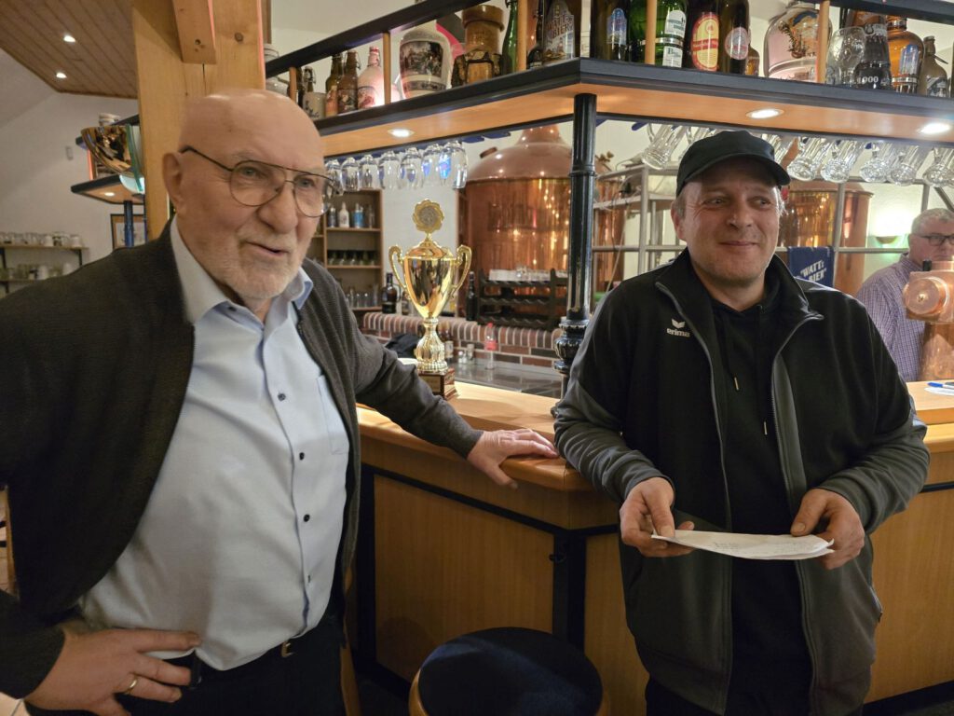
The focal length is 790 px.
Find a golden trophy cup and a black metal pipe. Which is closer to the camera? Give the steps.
Golden trophy cup: pixel (431, 291), depth ≈ 221.5 cm
Black metal pipe: pixel (579, 232), depth ≈ 184.2 cm
Compare the depths: 184.2 < 221.5
Closer: black metal pipe
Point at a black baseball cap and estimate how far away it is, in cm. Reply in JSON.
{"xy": [725, 152], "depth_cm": 139.7}
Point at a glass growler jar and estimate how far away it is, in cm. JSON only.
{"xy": [904, 55], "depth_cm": 210.8}
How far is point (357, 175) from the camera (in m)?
2.79
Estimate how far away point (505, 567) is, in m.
1.84
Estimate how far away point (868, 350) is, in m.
1.43
